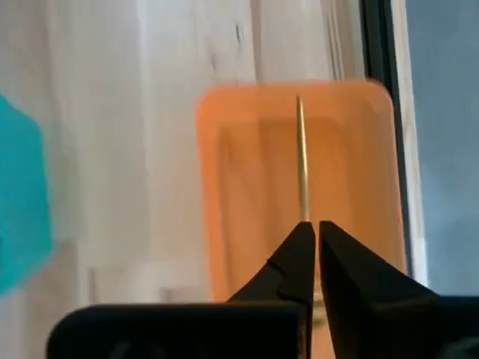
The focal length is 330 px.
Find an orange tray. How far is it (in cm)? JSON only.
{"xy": [245, 119], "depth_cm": 26.3}
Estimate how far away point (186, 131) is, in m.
0.255
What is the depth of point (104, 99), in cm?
24.4
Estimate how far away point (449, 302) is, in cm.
3.7
